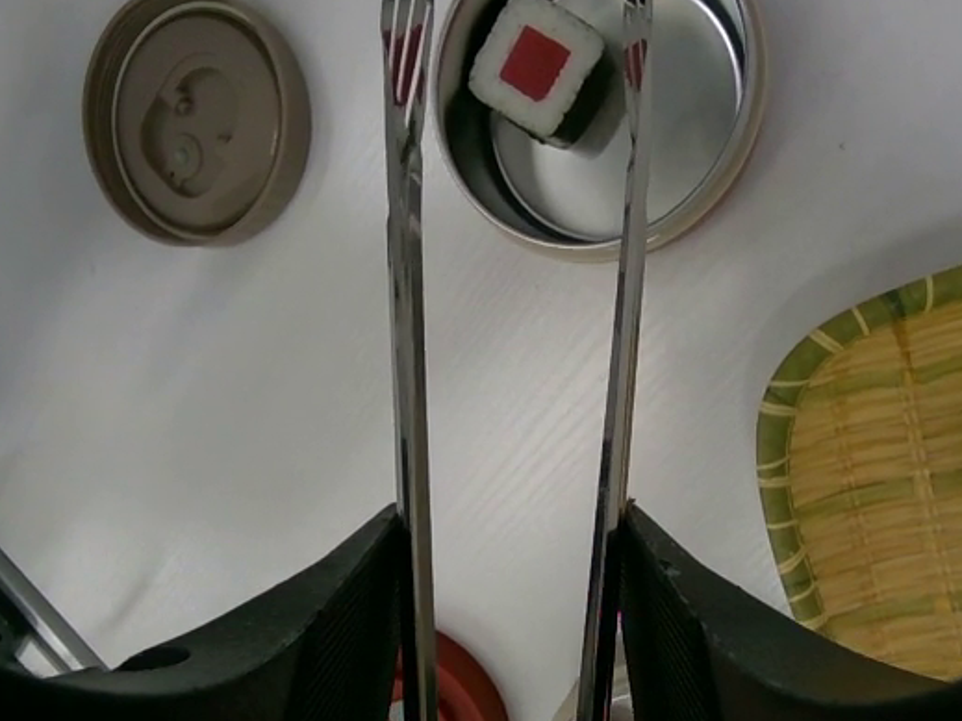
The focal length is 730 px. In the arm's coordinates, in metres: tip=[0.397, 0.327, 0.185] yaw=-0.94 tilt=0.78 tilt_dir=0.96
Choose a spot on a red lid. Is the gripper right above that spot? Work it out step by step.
Red lid: pixel (473, 716)
Spot straight below the gripper: (634, 411)
Offset right in the picture ≈ -0.068 m
Offset up in the picture ≈ -0.146 m
Picture right, in the arm's axes = (cos(yaw), sin(yaw)) = (cos(-0.94), sin(-0.94)) = (0.590, -0.808)
Picture up, in the arm's axes = (-sin(yaw), cos(yaw)) = (0.808, 0.590)
Move = offset right × picture right + offset up × picture up = -0.068 × (0.590, -0.808) + (-0.146) × (0.808, 0.590) = (-0.158, -0.031) m
New position = tip + move = (0.397, 0.327) + (-0.158, -0.031) = (0.239, 0.296) m
Length of the move = √((-0.158)² + (-0.031)²) = 0.161 m
Lined up (within 0.02 m)? 0.161 ≥ 0.02, so no
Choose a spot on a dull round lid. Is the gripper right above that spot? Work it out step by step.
Dull round lid: pixel (197, 99)
Spot straight below the gripper: (634, 411)
Offset right in the picture ≈ -0.211 m
Offset up in the picture ≈ 0.140 m
Picture right, in the arm's axes = (cos(yaw), sin(yaw)) = (cos(-0.94), sin(-0.94)) = (0.590, -0.808)
Picture up, in the arm's axes = (-sin(yaw), cos(yaw)) = (0.808, 0.590)
Move = offset right × picture right + offset up × picture up = -0.211 × (0.590, -0.808) + 0.140 × (0.808, 0.590) = (-0.011, 0.253) m
New position = tip + move = (0.397, 0.327) + (-0.011, 0.253) = (0.386, 0.580) m
Length of the move = √((-0.011)² + 0.253²) = 0.253 m
Lined up (within 0.02 m)? 0.253 ≥ 0.02, so no
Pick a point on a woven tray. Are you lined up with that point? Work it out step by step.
Woven tray: pixel (909, 556)
Spot straight below the gripper: (634, 411)
Offset right in the picture ≈ 0.108 m
Offset up in the picture ≈ -0.049 m
Picture right, in the arm's axes = (cos(yaw), sin(yaw)) = (cos(-0.94), sin(-0.94)) = (0.590, -0.808)
Picture up, in the arm's axes = (-sin(yaw), cos(yaw)) = (0.808, 0.590)
Move = offset right × picture right + offset up × picture up = 0.108 × (0.590, -0.808) + (-0.049) × (0.808, 0.590) = (0.024, -0.116) m
New position = tip + move = (0.397, 0.327) + (0.024, -0.116) = (0.421, 0.211) m
Length of the move = √(0.024² + (-0.116)²) = 0.118 m
Lined up (within 0.02 m)? 0.118 ≥ 0.02, so no
